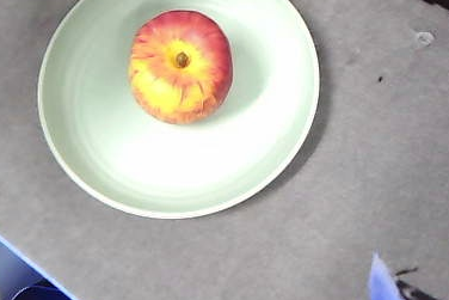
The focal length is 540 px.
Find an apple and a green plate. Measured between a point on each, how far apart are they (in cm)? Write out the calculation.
Apple: pixel (182, 65), depth ~ 34.5 cm
Green plate: pixel (147, 166), depth ~ 38.8 cm
Offset across the image ~ 6.9 cm
Depth offset = 38.8 - 34.5 = 4.3 cm
Total distance = sqrt(offset across the image**2 + depth offset**2) = sqrt(6.9**2 + 4.3**2) = 8.1 cm
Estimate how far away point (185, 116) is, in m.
0.355
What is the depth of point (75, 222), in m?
0.386
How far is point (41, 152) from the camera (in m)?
0.404
